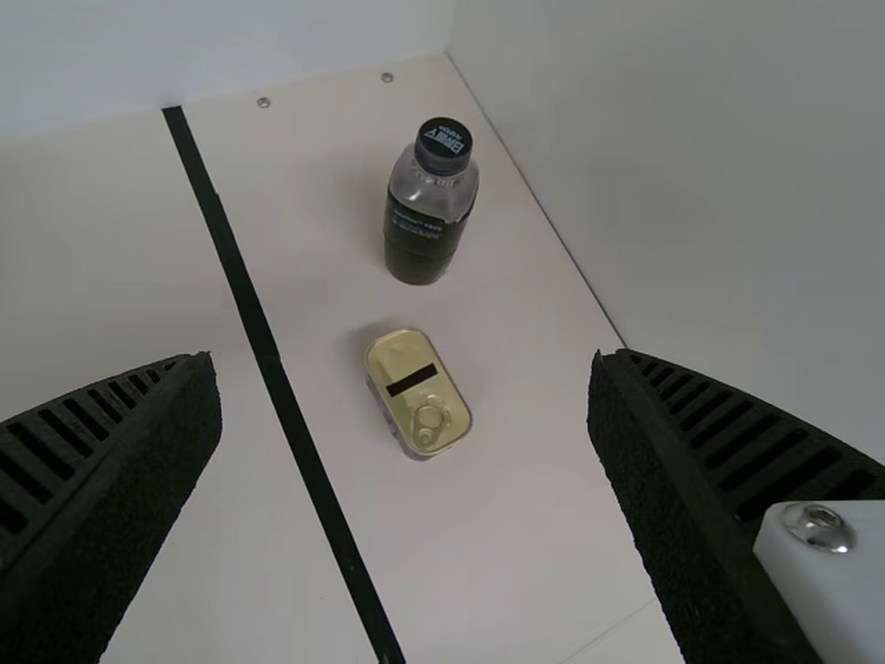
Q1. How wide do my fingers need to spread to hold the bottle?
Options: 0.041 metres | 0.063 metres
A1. 0.063 metres

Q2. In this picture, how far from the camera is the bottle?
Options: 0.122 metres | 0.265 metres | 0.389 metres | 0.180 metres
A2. 0.389 metres

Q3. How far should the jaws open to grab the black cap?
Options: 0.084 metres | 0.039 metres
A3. 0.039 metres

